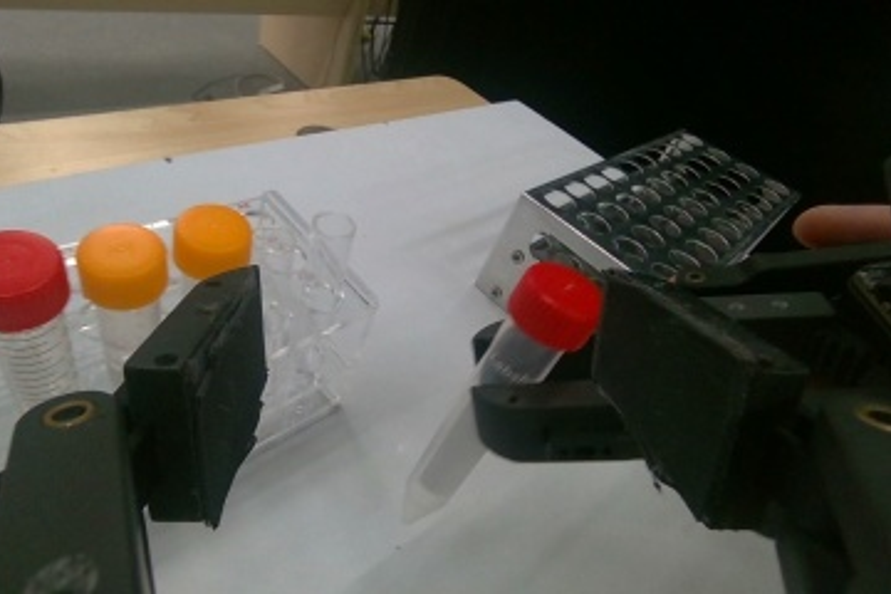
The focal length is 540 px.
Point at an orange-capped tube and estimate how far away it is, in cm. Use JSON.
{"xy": [214, 228], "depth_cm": 14.4}
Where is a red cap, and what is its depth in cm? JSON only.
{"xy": [6, 268], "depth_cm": 11.1}
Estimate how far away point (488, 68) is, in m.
1.292
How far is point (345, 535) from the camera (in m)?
0.217
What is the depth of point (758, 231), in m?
0.339
